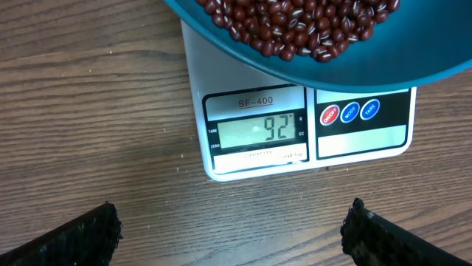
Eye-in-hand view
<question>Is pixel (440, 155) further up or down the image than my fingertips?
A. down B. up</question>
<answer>B</answer>
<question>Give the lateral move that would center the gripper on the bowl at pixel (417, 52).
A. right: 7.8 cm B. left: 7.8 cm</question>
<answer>A</answer>
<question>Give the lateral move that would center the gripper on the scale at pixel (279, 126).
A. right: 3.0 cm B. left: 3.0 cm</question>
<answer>A</answer>
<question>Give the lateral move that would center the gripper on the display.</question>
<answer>right: 1.9 cm</answer>
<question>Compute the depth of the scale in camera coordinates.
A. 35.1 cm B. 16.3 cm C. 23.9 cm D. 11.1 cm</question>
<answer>B</answer>
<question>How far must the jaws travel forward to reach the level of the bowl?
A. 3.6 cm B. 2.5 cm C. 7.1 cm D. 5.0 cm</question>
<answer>A</answer>
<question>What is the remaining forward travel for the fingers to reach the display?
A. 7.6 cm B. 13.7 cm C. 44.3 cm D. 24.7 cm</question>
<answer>A</answer>
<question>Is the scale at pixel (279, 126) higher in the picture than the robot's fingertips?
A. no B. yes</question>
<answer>B</answer>
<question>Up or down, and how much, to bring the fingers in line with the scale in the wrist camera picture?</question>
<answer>up: 0.5 cm</answer>
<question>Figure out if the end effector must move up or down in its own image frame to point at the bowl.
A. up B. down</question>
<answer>A</answer>
